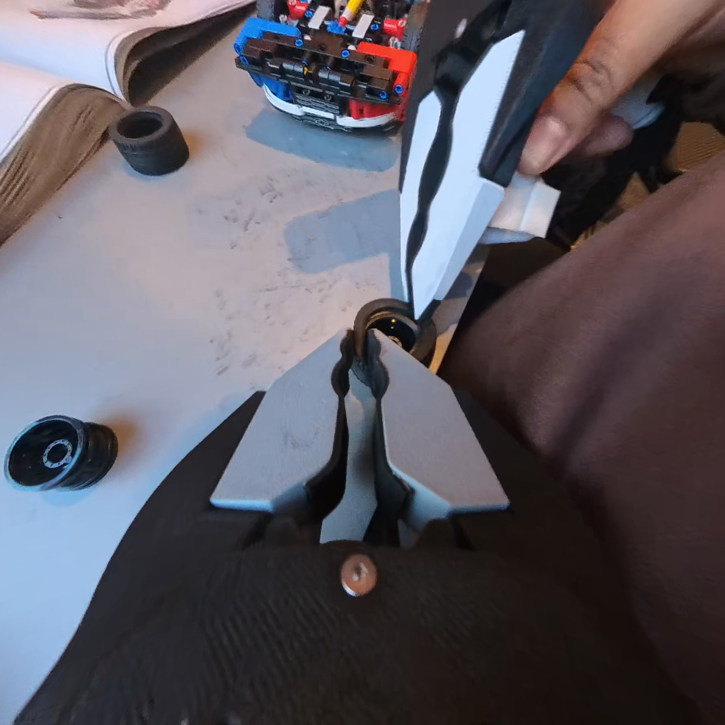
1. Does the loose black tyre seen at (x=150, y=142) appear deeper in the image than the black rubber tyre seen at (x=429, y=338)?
Yep
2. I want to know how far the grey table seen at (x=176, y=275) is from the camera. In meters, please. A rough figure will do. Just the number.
0.19
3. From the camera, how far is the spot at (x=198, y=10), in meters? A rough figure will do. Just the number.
0.29
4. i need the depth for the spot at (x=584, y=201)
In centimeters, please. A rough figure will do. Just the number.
39
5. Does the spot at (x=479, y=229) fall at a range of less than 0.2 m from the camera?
Yep
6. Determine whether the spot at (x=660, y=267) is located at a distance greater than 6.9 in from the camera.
Nope
